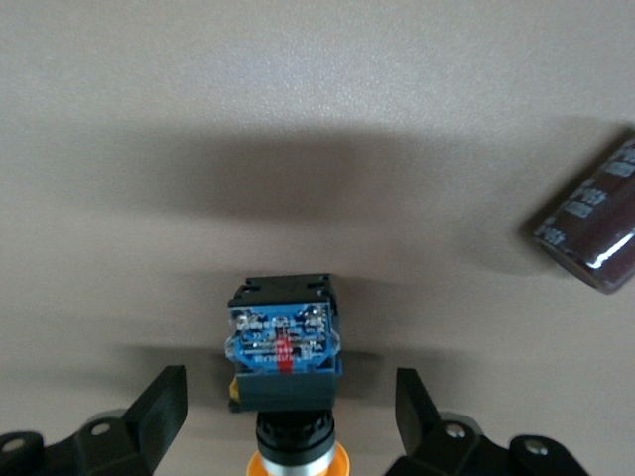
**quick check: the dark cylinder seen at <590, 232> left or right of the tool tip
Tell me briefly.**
Looks like right.

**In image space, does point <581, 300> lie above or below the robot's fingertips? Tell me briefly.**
Point <581, 300> appears above the robot's fingertips in the picture.

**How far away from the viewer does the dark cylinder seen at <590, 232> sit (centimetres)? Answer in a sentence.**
That's 11.5 centimetres.

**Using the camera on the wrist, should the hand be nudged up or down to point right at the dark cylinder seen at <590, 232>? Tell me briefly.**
Up, in the camera frame.

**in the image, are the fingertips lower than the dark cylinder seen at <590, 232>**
Yes.

